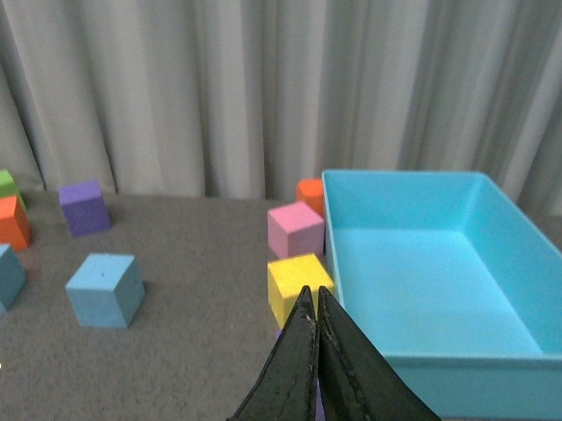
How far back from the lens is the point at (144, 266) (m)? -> Estimated at 0.541 meters.
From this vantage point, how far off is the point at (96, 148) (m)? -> Around 0.676 meters.
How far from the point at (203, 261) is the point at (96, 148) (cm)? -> About 31.1 centimeters.
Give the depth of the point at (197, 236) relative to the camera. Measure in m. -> 0.605 meters or so.
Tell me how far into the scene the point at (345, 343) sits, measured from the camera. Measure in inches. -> About 3.0 inches from the camera.
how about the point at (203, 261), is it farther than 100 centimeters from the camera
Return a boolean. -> false
